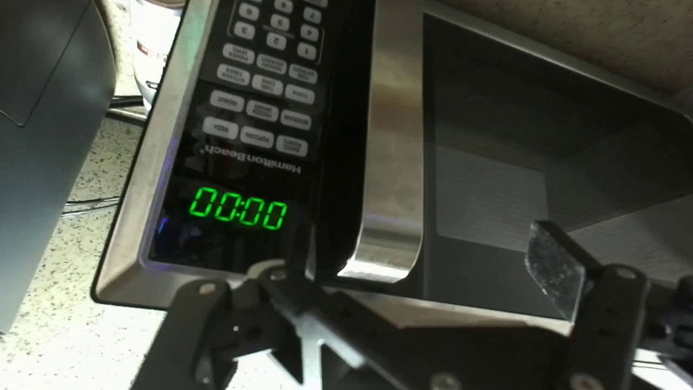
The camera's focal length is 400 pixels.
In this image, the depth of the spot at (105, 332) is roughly 45.0cm.
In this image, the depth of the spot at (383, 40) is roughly 21.3cm.
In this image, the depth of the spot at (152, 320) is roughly 46.9cm.
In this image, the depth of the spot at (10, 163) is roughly 29.1cm.
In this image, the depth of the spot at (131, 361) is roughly 45.0cm.
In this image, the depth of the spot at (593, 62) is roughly 39.0cm.
